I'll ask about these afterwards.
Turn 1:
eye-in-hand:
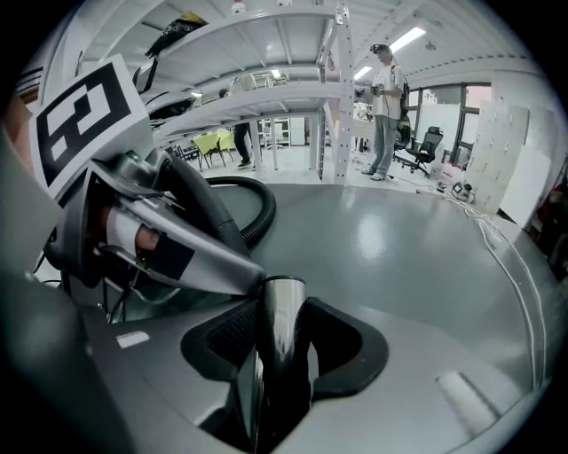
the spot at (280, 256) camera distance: 0.26 m
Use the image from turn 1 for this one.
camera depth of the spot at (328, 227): 0.31 m
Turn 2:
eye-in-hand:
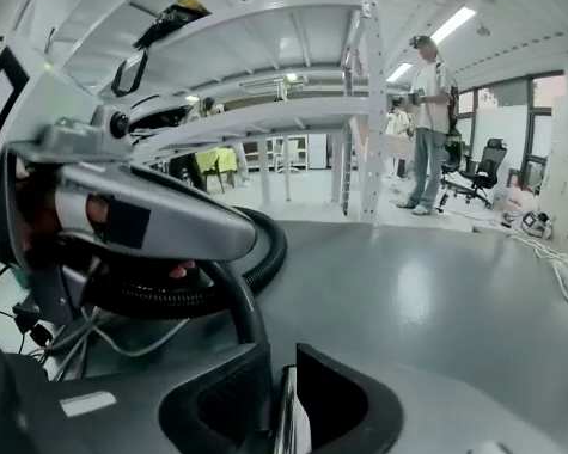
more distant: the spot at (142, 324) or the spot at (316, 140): the spot at (316, 140)
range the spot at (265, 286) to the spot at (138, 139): 0.82 m
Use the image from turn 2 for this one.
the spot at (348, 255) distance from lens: 0.39 m
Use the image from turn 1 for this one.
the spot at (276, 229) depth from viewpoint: 0.31 m
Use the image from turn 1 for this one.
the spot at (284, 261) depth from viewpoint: 0.24 m
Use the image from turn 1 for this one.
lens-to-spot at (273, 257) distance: 0.25 m
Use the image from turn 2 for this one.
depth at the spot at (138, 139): 0.61 m
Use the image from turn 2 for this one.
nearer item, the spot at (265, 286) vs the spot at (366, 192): the spot at (265, 286)
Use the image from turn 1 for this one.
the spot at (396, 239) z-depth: 0.26 m
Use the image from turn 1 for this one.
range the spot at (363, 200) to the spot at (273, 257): 0.35 m
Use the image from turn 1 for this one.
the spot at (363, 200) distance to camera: 0.40 m
